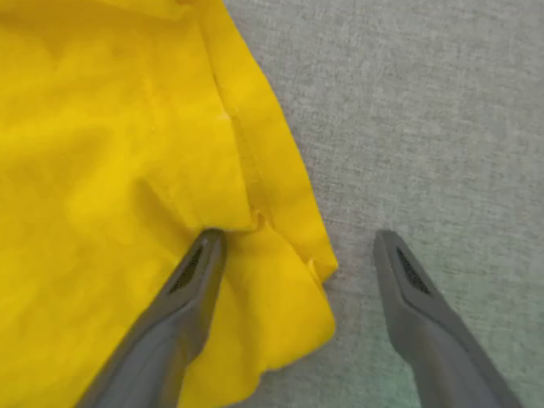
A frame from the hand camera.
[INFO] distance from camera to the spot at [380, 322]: 9.8 cm
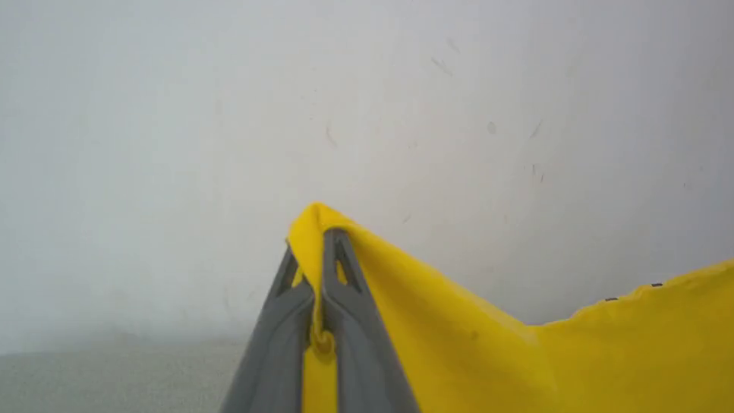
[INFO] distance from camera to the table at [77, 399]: 31.0 cm
